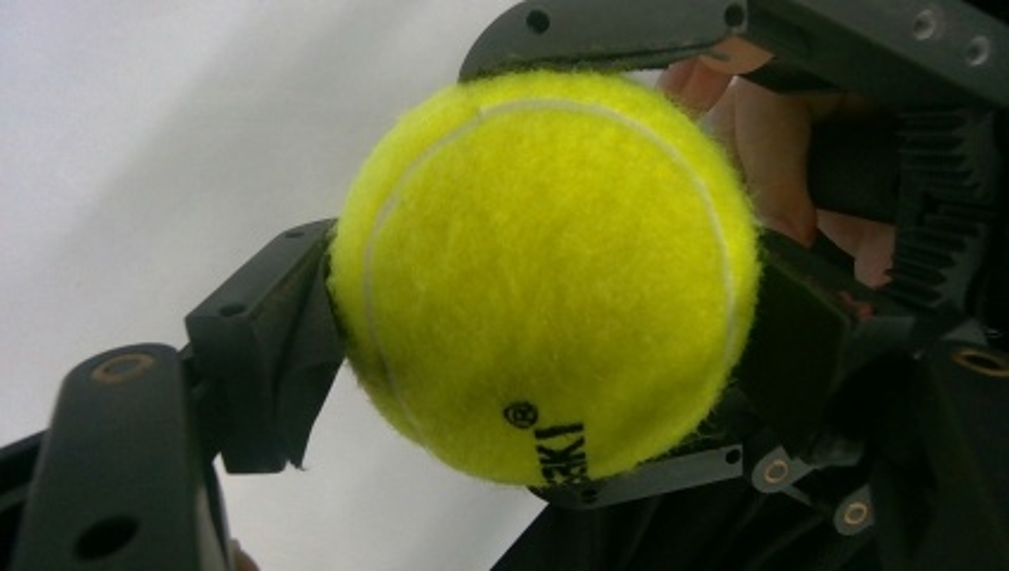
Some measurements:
Let's figure out how wide the ball is.
0.068 m
How far is the ball from where the picture was taken?
0.073 m
